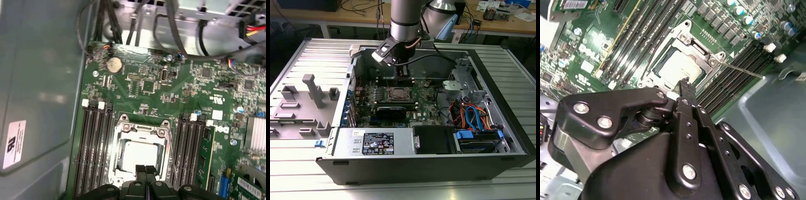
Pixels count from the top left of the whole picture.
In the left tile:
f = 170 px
Which would the camera see as farther away: the surface at <38, 71> or the cpu cover at <143, 129>?

The cpu cover at <143, 129>

Need to know if the surface at <148, 160> is further from the camera than the surface at <27, 105>. True or false?

True

How far away does the surface at <262, 49> sit from the point where this was shot, in millimetres?

213 millimeters

the depth at the surface at <86, 65>, in millimetres?

221 millimeters

How far away from the viewer does the surface at <160, 59> sit, in millimetres?

220 millimeters

Can you tell how far the surface at <192, 65> is from the camera, in millimetres?

220 millimeters

